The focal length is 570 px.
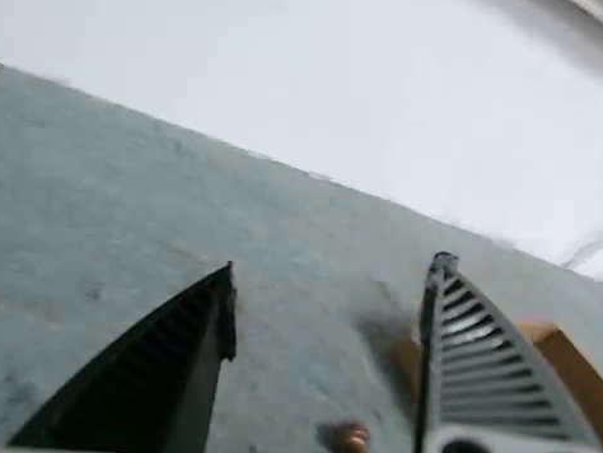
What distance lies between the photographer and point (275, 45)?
433 millimetres

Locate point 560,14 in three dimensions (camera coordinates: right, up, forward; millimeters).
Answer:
(215, 176, 483)

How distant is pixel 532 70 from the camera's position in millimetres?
512

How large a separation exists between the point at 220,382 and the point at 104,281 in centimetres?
7.6

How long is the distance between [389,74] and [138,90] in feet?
0.673

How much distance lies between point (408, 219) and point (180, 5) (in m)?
0.292

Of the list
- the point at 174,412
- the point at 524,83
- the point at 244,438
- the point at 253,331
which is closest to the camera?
the point at 174,412

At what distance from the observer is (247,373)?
290 mm

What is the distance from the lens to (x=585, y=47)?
511 millimetres

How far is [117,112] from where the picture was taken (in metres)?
0.420

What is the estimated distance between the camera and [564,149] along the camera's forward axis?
0.580 meters

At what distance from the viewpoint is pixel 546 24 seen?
48.6 cm

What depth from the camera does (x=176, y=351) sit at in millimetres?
106

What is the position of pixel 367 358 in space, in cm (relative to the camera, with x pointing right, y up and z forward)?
(3.9, -7.9, 35.4)

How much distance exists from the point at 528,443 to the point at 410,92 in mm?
443

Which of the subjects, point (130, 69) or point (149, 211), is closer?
point (149, 211)

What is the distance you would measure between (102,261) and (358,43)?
270 mm

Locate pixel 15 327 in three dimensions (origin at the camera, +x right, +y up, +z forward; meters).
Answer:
(-0.120, -0.042, 0.237)

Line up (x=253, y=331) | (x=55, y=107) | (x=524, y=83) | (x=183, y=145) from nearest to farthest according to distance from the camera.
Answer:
(x=253, y=331) < (x=55, y=107) < (x=183, y=145) < (x=524, y=83)

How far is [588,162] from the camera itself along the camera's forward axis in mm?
599

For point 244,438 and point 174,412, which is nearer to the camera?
point 174,412

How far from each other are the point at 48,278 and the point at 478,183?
1.429ft

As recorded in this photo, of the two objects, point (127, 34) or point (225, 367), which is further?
point (127, 34)
